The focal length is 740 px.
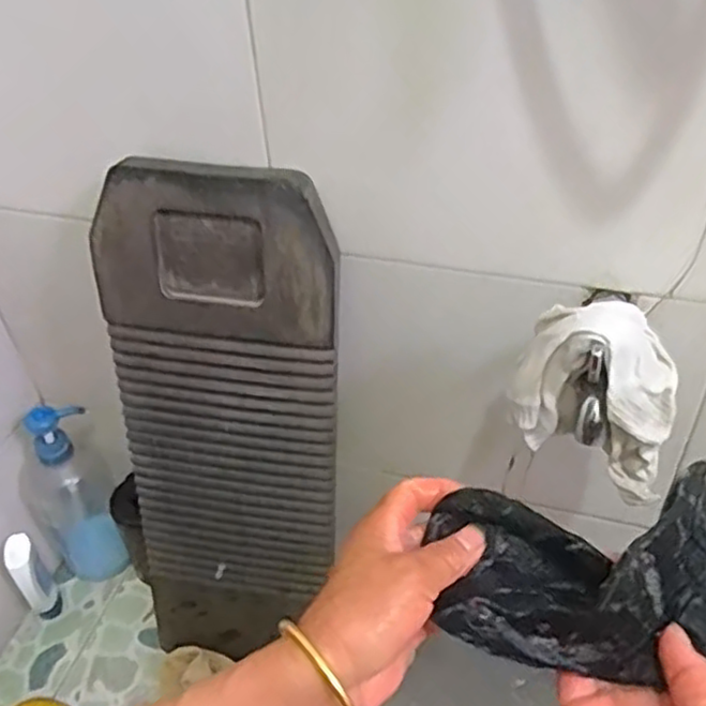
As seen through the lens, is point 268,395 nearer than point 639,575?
No

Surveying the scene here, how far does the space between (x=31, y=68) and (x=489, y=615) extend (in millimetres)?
585

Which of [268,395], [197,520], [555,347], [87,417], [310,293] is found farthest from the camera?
[87,417]

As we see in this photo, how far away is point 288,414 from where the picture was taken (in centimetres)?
61.9

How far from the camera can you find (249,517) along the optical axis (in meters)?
0.696

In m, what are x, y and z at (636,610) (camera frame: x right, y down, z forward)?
(0.131, 0.119, 0.339)

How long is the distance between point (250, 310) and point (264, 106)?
0.150 meters

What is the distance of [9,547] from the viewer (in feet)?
2.571

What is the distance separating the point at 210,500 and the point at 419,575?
1.265ft

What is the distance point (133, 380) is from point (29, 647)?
415mm

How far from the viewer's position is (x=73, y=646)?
2.744ft

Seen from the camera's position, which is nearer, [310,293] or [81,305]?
[310,293]

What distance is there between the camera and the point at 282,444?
2.095 feet

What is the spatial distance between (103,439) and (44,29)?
43.3 centimetres

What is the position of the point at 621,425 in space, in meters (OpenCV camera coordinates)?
(0.156, 0.042, 0.427)

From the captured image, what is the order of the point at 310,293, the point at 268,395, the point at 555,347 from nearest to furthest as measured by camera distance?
1. the point at 555,347
2. the point at 310,293
3. the point at 268,395

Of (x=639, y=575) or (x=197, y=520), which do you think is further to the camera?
(x=197, y=520)

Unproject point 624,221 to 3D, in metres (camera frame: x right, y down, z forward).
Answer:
(0.177, -0.086, 0.483)

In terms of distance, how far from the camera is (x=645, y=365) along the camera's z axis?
1.357ft

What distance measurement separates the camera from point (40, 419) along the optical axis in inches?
29.59

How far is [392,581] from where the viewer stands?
33.7 cm

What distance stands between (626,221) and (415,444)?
11.24 inches

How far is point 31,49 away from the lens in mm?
632
